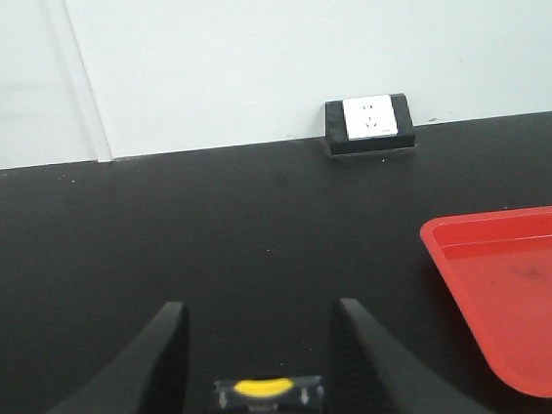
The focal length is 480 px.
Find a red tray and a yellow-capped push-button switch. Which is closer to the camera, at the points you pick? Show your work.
Red tray: pixel (512, 266), depth ≈ 55.5 cm
Yellow-capped push-button switch: pixel (263, 388), depth ≈ 10.4 cm
Comparison: 10.4 < 55.5
Closer to the camera: yellow-capped push-button switch
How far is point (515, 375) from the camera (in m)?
0.401
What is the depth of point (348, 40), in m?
0.839
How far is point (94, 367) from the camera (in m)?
0.501
